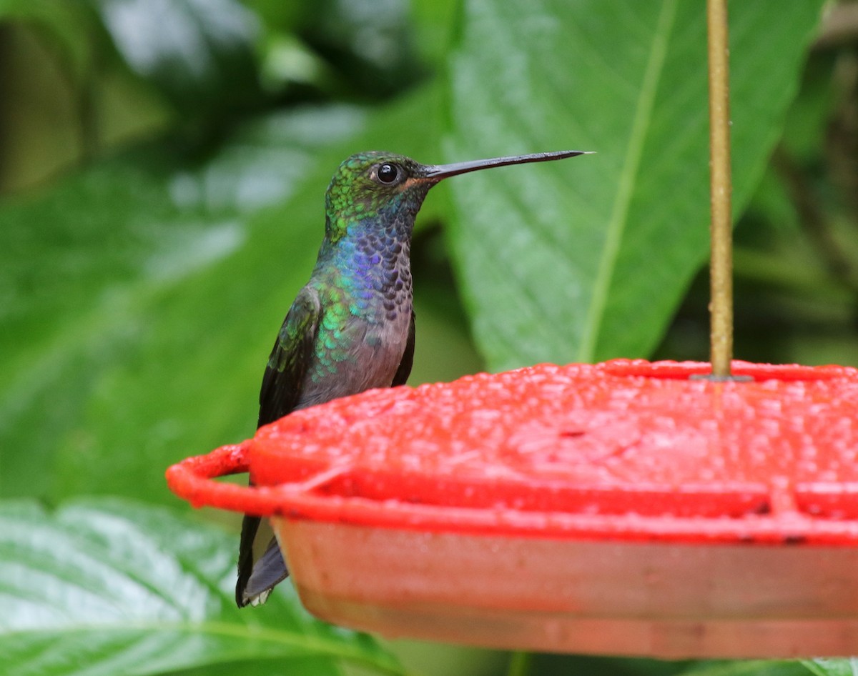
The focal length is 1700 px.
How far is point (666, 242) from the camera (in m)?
0.398
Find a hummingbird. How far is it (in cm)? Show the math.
Pixel: (348, 315)
Edge pixels: (235, 596), (413, 161)
Size in pixels = sqrt((413 - 235)**2 + (596 - 161)**2) = 470 px
True size ~ 8.8 cm
Distance from the camera = focal length * true size / size in pixels = 1700 * 8.8 / 470 = 31.8 cm
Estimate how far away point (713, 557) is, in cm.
23.3
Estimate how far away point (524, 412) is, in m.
0.254
